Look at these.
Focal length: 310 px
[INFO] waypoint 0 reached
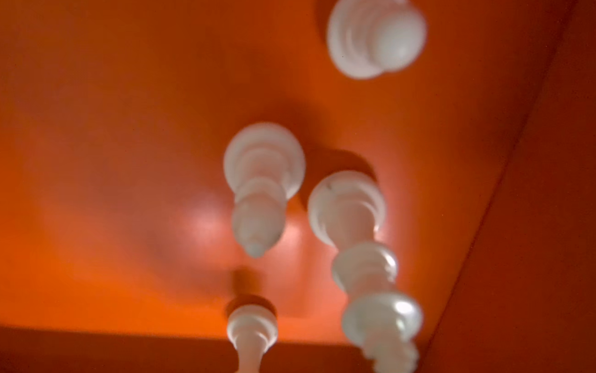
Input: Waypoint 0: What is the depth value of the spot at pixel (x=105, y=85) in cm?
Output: about 7.0 cm
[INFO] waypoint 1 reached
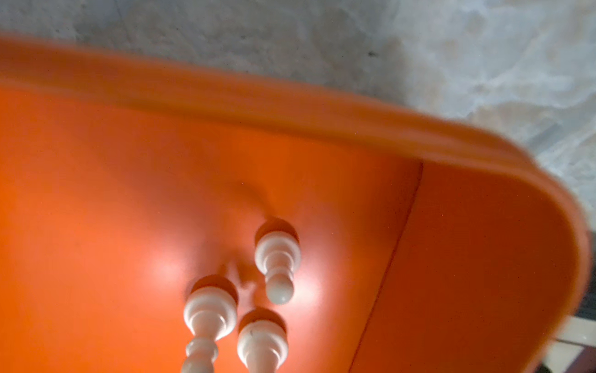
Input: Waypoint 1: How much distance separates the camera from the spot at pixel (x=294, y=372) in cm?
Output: about 12.4 cm
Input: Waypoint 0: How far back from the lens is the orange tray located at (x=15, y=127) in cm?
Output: about 7.2 cm
